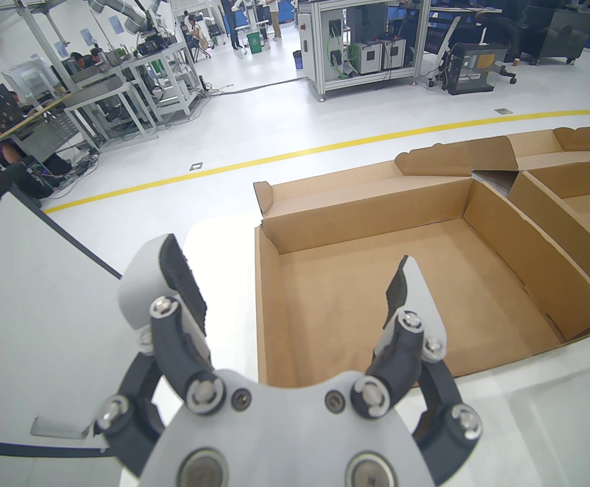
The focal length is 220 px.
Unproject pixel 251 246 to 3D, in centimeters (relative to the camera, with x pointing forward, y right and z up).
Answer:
(37.9, -6.2, 0.0)

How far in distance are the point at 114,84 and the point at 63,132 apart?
0.947 metres

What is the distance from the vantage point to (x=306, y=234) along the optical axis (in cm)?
33.1

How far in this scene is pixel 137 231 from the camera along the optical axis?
5.288 ft

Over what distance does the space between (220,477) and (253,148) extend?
2406 millimetres

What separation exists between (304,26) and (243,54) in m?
3.758

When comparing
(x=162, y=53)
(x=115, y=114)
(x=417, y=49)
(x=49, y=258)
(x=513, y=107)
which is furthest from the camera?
(x=115, y=114)

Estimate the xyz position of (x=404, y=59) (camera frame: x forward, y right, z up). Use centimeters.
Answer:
(249.0, 140.6, 223.7)

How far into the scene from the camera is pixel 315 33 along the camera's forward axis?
218.5 cm

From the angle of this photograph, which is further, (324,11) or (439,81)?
(439,81)

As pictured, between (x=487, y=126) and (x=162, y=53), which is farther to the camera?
(x=162, y=53)

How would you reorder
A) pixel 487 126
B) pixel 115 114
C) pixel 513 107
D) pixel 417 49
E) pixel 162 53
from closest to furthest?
pixel 487 126, pixel 513 107, pixel 417 49, pixel 162 53, pixel 115 114

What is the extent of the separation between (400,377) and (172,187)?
2.268 m

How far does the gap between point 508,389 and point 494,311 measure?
0.264ft

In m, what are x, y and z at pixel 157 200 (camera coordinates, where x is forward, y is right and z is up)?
(1.858, -1.117, 0.393)

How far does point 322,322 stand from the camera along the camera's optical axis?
26.7 cm

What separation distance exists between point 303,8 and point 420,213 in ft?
10.517

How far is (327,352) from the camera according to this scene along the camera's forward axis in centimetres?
24.4

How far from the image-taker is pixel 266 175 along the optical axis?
1839 mm

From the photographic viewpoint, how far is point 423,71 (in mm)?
2637

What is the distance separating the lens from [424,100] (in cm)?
229.4

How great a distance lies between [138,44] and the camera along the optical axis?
2667 mm

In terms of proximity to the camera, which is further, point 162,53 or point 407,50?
point 162,53
